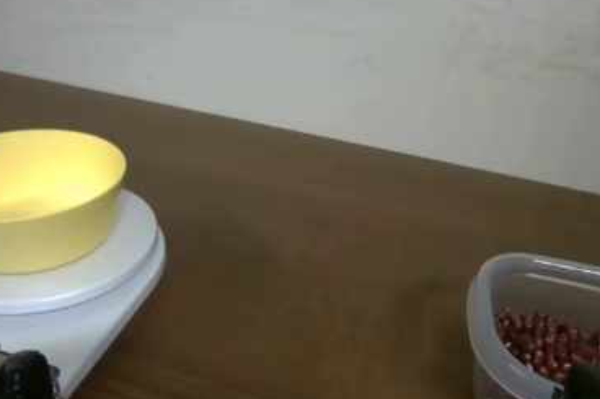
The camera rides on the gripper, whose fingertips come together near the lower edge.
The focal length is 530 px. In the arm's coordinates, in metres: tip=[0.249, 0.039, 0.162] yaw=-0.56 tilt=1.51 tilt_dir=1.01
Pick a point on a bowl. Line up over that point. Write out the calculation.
Bowl: at (13, 192)
Going straight down, the gripper lands: below the image
Gap right in the image ≈ -0.198 m
Gap up in the image ≈ 0.254 m
Image right, in the arm's axes = (cos(yaw), sin(yaw)) = (cos(-0.56), sin(-0.56)) = (0.847, -0.531)
Image up, in the arm's axes = (-sin(yaw), cos(yaw)) = (0.531, 0.847)
Move = gap right × image right + gap up × image up = -0.198 × (0.847, -0.531) + 0.254 × (0.531, 0.847) = (-0.033, 0.320) m
New position = tip + move = (0.249, 0.039) + (-0.033, 0.320) = (0.216, 0.359) m
Length of the move = √((-0.033)² + 0.320²) = 0.322 m
Lined up to begin with (within 0.02 m)? 0.322 ≥ 0.02, so no
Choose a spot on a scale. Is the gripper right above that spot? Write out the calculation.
Scale: at (57, 311)
Going straight down, the gripper lands: below the image
Gap right in the image ≈ -0.133 m
Gap up in the image ≈ 0.167 m
Image right, in the arm's axes = (cos(yaw), sin(yaw)) = (cos(-0.56), sin(-0.56)) = (0.847, -0.531)
Image up, in the arm's axes = (-sin(yaw), cos(yaw)) = (0.531, 0.847)
Move = gap right × image right + gap up × image up = -0.133 × (0.847, -0.531) + 0.167 × (0.531, 0.847) = (-0.024, 0.212) m
New position = tip + move = (0.249, 0.039) + (-0.024, 0.212) = (0.225, 0.251) m
Length of the move = √((-0.024)² + 0.212²) = 0.213 m
Lined up (within 0.02 m)? 0.213 ≥ 0.02, so no
